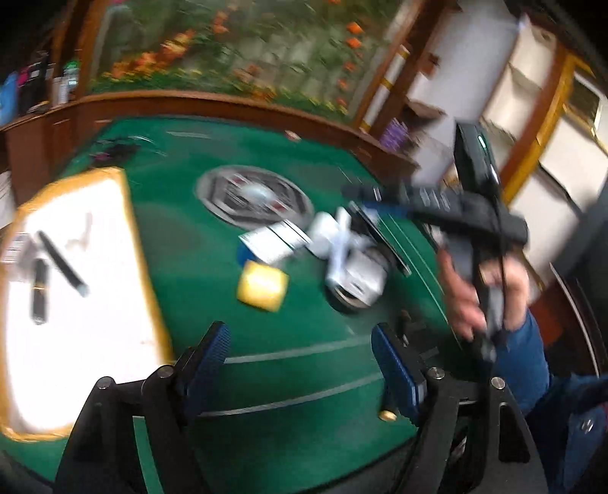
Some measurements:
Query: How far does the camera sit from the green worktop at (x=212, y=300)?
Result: 0.216 m
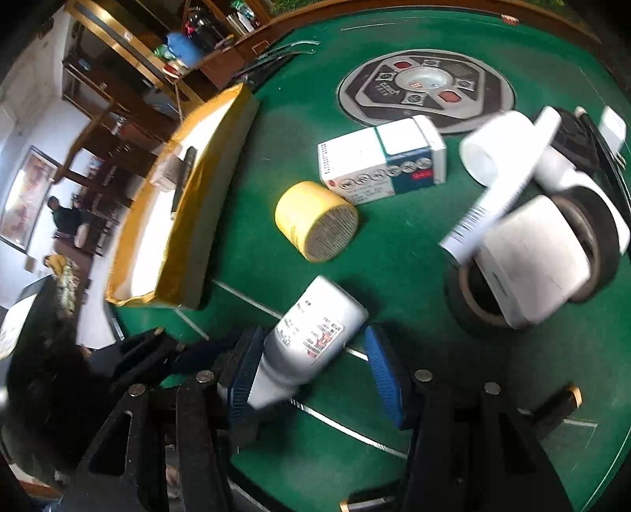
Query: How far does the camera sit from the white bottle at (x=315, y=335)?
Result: 0.104 m
